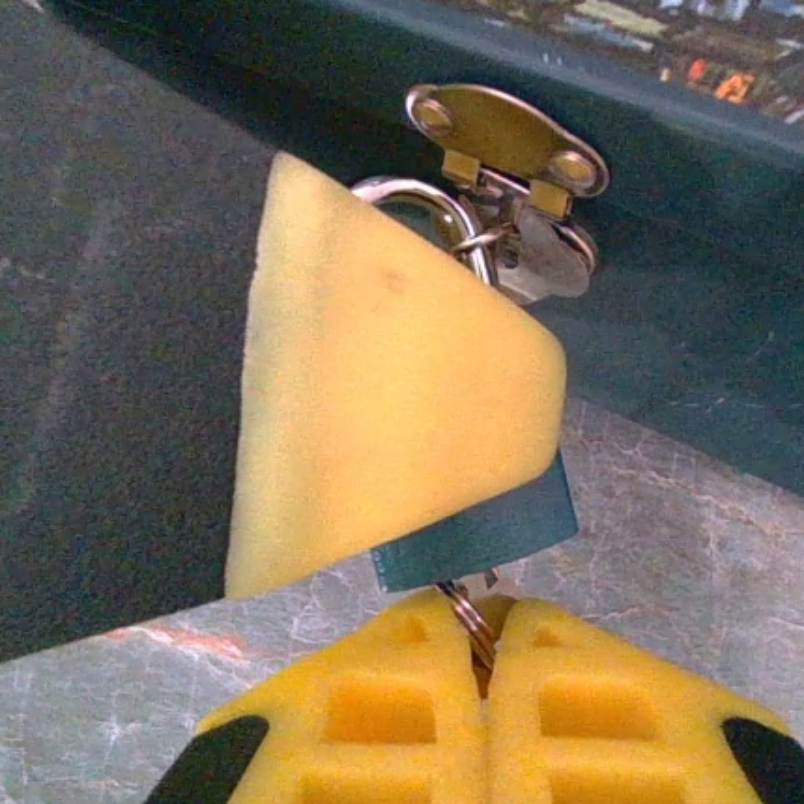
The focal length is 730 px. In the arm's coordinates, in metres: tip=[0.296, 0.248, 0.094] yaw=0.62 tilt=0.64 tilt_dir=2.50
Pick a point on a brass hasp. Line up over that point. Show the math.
Brass hasp: at (503, 131)
Spot straight below the gripper: (567, 565)
Gap right in the picture: about 0.006 m, ignoring height (the point only appears left of the landing spot because of the viewpoint)
Gap up in the picture: about 0.057 m
Picture right, in the arm's axes = (cos(yaw), sin(yaw)) = (cos(0.62), sin(0.62)) = (0.814, 0.581)
Picture up, in the arm's axes = (-sin(yaw), cos(yaw)) = (-0.581, 0.814)
Move = gap right * picture right + gap up * picture up = 0.006 * (0.814, 0.581) + 0.057 * (-0.581, 0.814) = (-0.028, 0.050) m
New position = tip + move = (0.296, 0.248) + (-0.028, 0.050) = (0.268, 0.298) m
Length of the move = sqrt((-0.028)^2 + 0.050^2) = 0.057 m
Lined up to begin with (within 0.02 m)? 0.057 >= 0.02, so no
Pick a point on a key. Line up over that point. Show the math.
Key: at (475, 608)
Spot straight below the gripper: (567, 565)
Gap right in the picture: about -0.001 m
Gap up in the picture: about 0.004 m
Picture right, in the arm's axes = (cos(yaw), sin(yaw)) = (cos(0.62), sin(0.62)) = (0.814, 0.581)
Picture up, in the arm's axes = (-sin(yaw), cos(yaw)) = (-0.581, 0.814)
Move = gap right * picture right + gap up * picture up = -0.001 * (0.814, 0.581) + 0.004 * (-0.581, 0.814) = (-0.003, 0.003) m
New position = tip + move = (0.296, 0.248) + (-0.003, 0.003) = (0.293, 0.251) m
Length of the move = sqrt((-0.003)^2 + 0.003^2) = 0.004 m
Lined up to begin with (within 0.02 m)? 0.004 < 0.02, so yes
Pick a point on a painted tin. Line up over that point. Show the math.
Painted tin: at (784, 277)
Spot straight below the gripper: (567, 565)
Gap right in the picture: about 0.035 m
Gap up in the picture: about 0.042 m
Picture right, in the arm's axes = (cos(yaw), sin(yaw)) = (cos(0.62), sin(0.62)) = (0.814, 0.581)
Picture up, in the arm's axes = (-sin(yaw), cos(yaw)) = (-0.581, 0.814)
Move = gap right * picture right + gap up * picture up = 0.035 * (0.814, 0.581) + 0.042 * (-0.581, 0.814) = (0.004, 0.055) m
New position = tip + move = (0.296, 0.248) + (0.004, 0.055) = (0.300, 0.303) m
Length of the move = sqrt(0.004^2 + 0.055^2) = 0.055 m
Lined up to begin with (within 0.02 m)? 0.055 >= 0.02, so no
